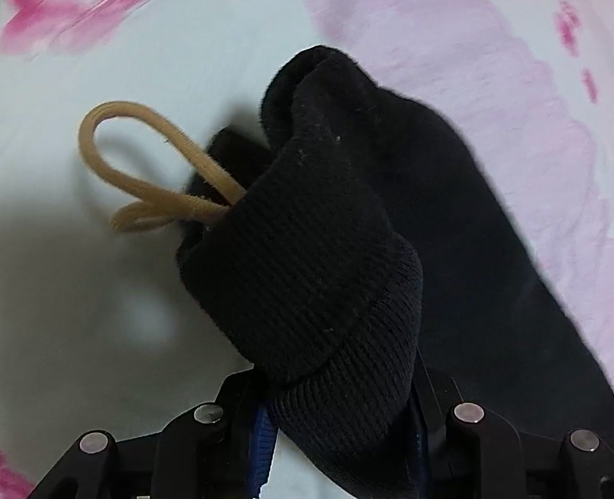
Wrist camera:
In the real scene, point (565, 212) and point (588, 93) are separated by 12.6 cm, point to point.
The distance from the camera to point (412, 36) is 19.9 cm.
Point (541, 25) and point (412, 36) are 14.6 cm apart.
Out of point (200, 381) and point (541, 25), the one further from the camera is point (541, 25).
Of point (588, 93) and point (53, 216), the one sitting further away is point (588, 93).
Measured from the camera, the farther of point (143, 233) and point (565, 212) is point (565, 212).
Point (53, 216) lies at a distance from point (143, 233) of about 3.8 cm.
